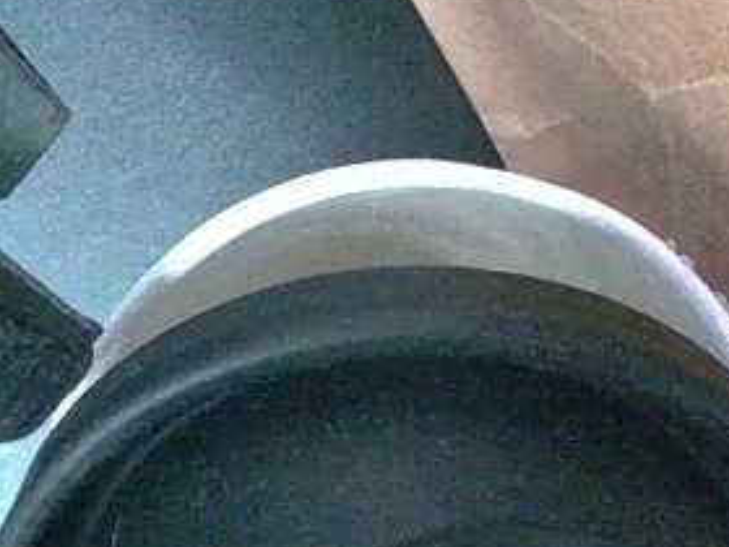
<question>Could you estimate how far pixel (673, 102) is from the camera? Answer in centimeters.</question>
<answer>Pixel (673, 102) sits 15.9 cm from the camera.</answer>
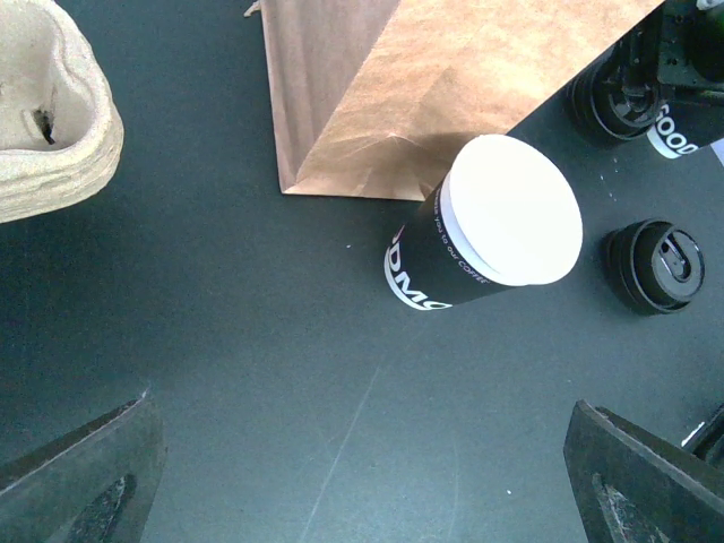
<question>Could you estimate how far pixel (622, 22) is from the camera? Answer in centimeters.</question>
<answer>Pixel (622, 22) sits 20.3 cm from the camera.</answer>
